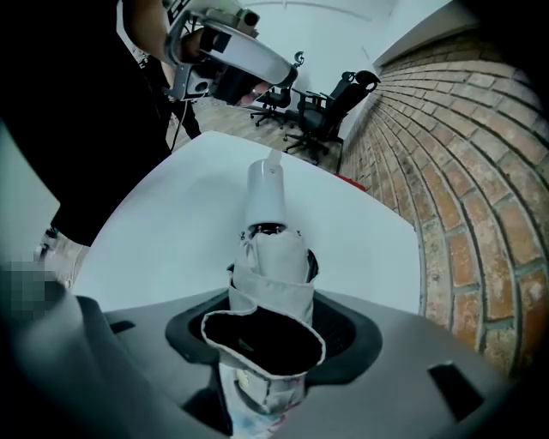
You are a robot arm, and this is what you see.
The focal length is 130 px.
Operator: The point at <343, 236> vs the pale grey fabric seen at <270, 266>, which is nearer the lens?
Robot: It's the pale grey fabric seen at <270, 266>.
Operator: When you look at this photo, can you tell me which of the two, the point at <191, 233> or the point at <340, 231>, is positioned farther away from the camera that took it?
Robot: It's the point at <340, 231>.
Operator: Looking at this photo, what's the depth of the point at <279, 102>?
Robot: That's 1340 mm.
